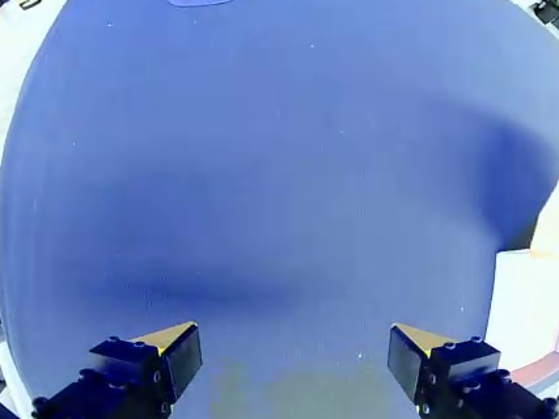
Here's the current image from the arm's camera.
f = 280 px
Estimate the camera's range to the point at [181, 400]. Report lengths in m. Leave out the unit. 0.169
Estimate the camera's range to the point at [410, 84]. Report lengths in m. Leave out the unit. 0.211
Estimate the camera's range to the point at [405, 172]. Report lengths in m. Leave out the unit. 0.200
